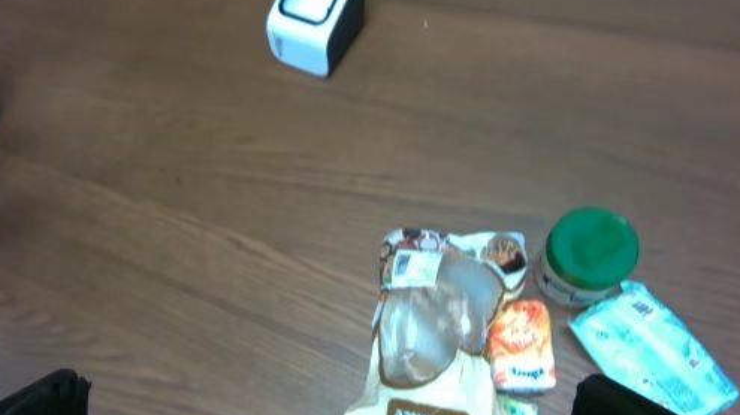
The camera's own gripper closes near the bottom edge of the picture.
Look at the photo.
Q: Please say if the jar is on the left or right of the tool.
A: right
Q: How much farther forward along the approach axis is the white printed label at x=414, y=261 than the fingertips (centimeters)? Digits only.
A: 33
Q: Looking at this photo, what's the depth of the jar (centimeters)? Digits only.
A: 38
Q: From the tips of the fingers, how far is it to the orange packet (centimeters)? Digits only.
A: 36
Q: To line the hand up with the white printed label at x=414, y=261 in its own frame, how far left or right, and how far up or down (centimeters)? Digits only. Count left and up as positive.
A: [-7, -15]
